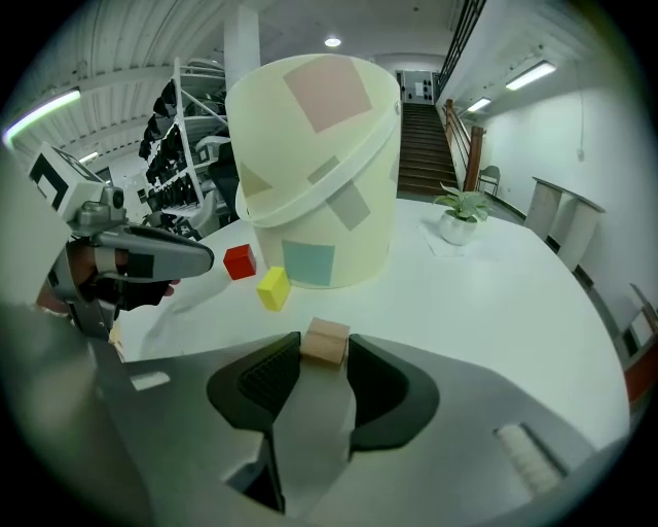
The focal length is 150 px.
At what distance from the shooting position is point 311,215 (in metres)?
0.108

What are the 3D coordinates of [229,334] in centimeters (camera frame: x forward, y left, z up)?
(11.5, 8.5, -6.5)

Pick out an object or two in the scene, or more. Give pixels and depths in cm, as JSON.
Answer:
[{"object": "red block", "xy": [239, 261], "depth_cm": 16.2}, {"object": "pale wooden block", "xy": [326, 341], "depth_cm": 9.9}, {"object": "container", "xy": [313, 170], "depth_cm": 9.0}]

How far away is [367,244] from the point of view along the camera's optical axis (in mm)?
135

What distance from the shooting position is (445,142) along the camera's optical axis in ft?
7.860

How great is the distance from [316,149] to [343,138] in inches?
0.73

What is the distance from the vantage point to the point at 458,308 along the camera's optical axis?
0.384ft

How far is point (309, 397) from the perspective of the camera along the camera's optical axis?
0.246 ft

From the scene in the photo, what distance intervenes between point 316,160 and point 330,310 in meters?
0.116

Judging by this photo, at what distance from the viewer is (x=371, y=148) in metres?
0.088

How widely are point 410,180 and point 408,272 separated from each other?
9.607 feet

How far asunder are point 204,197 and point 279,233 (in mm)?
1732

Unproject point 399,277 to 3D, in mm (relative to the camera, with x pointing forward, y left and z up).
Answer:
(158, -77, -19)

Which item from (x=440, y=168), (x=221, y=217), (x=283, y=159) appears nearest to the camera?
(x=283, y=159)

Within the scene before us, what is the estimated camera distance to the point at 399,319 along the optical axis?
11.8cm

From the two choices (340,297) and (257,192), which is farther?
(340,297)

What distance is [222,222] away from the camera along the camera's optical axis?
0.769 metres

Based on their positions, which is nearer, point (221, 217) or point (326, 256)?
point (326, 256)
